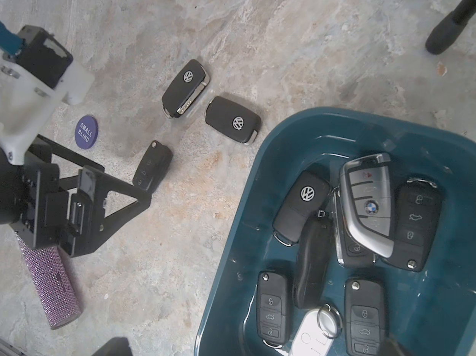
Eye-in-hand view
With the least rotation, the arm should get the glossy teal storage box seen at (x=437, y=300) off the edge of the image. Should the camera yaw right or left?

left

As the camera sees it, on which side, left or right, is the silver car key seen at (x=366, y=201) free to be touched without a sideways swipe also catching the smooth black car key seen at (x=273, y=283)?

right

Suppose the image is rotated so its left edge becomes the top edge. Would the smooth black car key seen at (x=273, y=283) be below or above the silver car key seen at (x=366, y=201)?

above

